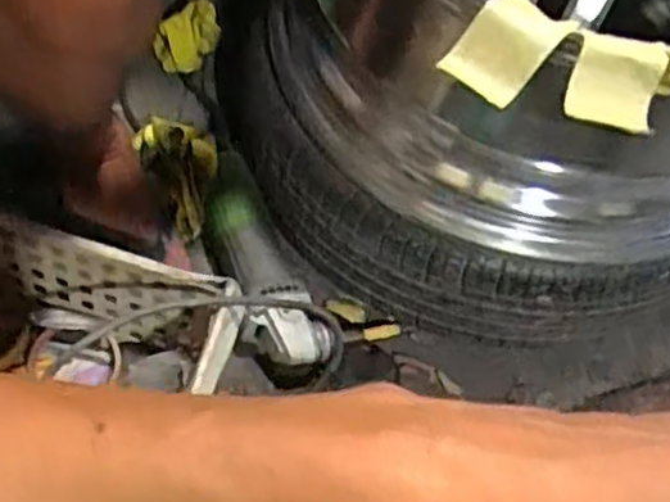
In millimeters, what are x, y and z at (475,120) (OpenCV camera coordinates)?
(113, -107, 729)

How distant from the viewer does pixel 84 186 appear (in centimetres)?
81.6

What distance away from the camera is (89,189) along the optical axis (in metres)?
0.816

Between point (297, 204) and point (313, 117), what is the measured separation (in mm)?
84

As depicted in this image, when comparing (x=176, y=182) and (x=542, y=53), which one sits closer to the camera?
(x=542, y=53)

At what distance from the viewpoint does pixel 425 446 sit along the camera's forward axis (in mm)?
218

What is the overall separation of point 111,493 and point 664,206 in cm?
60.5

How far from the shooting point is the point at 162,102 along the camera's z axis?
39.79 inches

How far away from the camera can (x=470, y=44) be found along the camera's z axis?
0.547 metres

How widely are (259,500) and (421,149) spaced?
57.1 centimetres

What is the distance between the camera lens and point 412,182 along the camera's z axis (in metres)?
0.779

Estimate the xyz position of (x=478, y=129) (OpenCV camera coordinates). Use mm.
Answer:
(115, -100, 733)

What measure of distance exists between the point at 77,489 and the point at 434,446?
97 mm

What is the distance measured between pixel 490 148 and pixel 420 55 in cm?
9.9

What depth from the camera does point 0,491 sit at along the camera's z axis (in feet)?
0.755

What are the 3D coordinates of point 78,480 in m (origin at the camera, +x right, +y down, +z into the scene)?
(-0.071, 0.064, 0.224)

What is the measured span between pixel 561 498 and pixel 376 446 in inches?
1.80

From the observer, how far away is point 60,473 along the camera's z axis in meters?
0.226

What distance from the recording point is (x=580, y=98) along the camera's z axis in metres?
0.525
